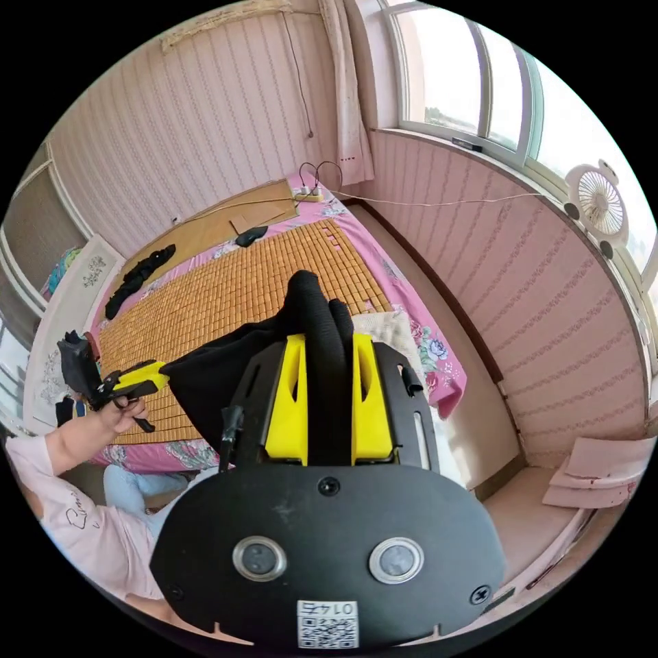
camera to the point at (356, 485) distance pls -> around 44 millimetres
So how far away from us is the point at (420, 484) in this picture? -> around 42 millimetres
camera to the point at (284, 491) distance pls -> around 42 millimetres
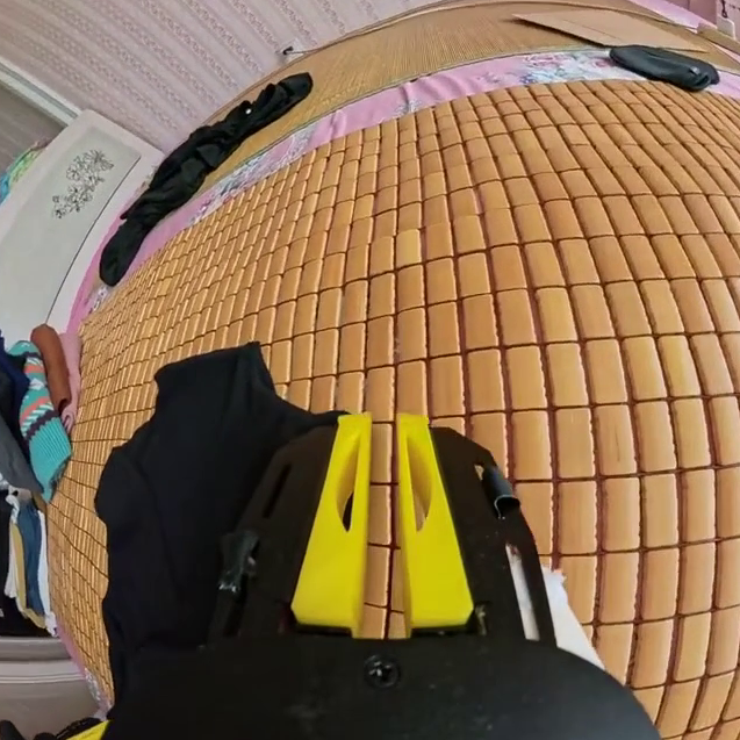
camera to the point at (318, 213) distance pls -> around 292 millimetres
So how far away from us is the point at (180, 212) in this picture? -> around 554 millimetres
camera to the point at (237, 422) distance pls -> around 231 millimetres
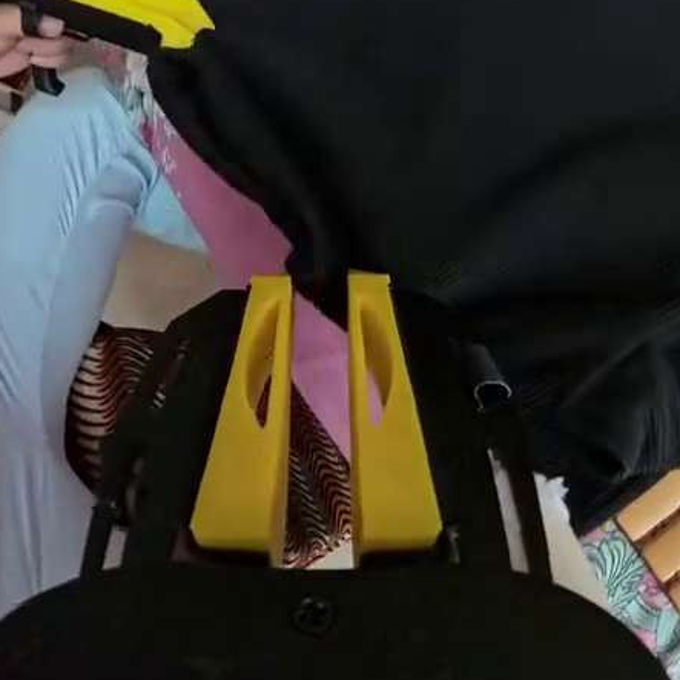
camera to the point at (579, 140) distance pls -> around 134 millimetres
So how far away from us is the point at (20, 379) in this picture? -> around 250 millimetres
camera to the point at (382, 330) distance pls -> around 97 millimetres
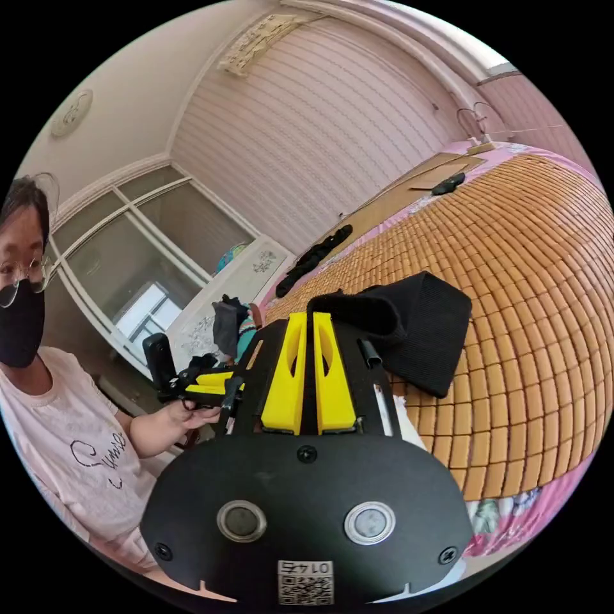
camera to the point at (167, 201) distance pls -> around 1334 millimetres
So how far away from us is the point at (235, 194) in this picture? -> around 1531 millimetres
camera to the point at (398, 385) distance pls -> around 219 millimetres
